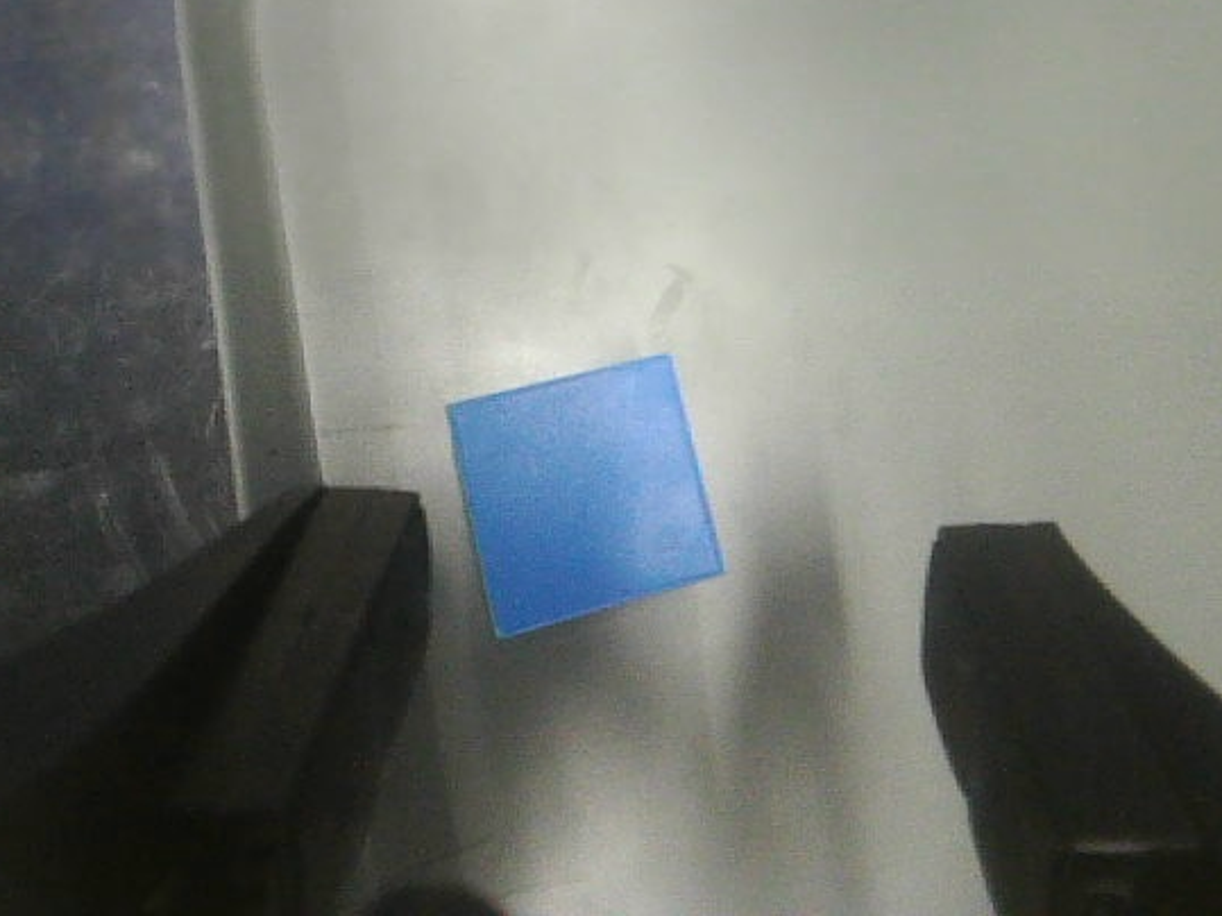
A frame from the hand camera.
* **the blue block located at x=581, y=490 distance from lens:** 0.166 m
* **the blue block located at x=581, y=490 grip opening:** 0.035 m
